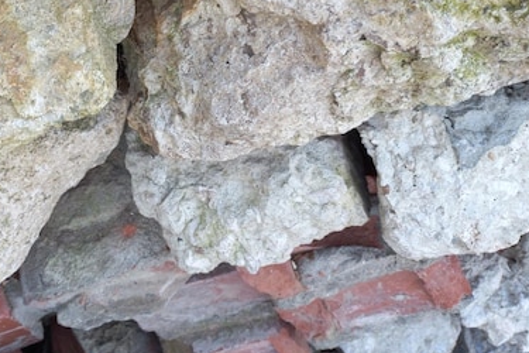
The distance between the lens and the red brick at [381, 300] is 87.9 cm.
